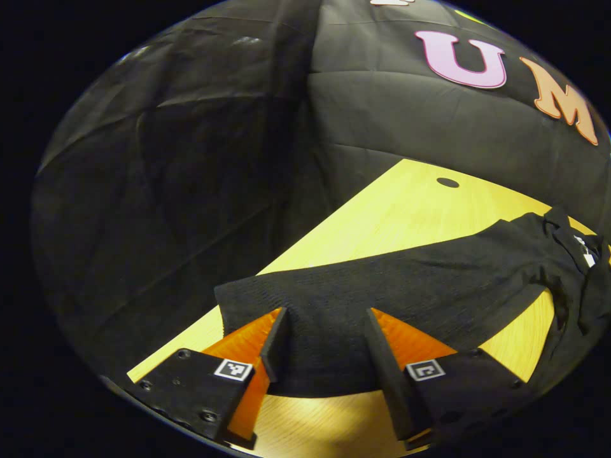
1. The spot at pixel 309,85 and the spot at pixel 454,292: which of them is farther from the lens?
spot at pixel 309,85
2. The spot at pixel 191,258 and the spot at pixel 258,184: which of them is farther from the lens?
spot at pixel 258,184
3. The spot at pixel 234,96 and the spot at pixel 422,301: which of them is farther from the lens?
spot at pixel 234,96
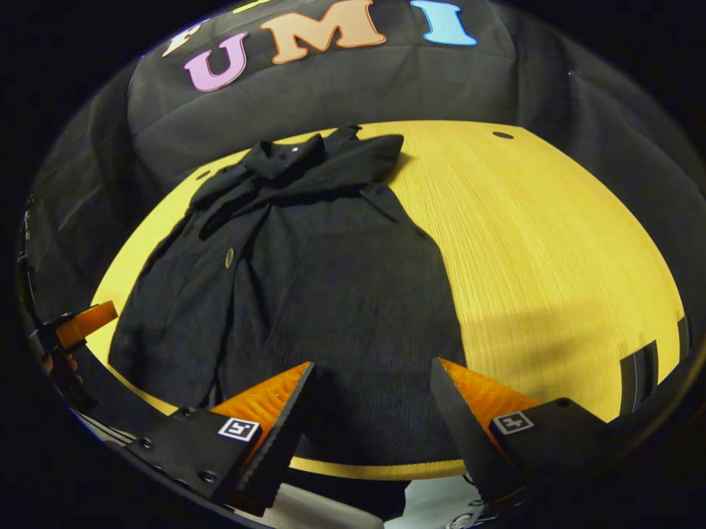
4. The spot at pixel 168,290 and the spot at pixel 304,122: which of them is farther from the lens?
spot at pixel 304,122
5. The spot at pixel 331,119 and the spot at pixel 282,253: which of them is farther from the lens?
spot at pixel 331,119
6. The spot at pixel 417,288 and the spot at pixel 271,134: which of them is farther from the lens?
spot at pixel 271,134
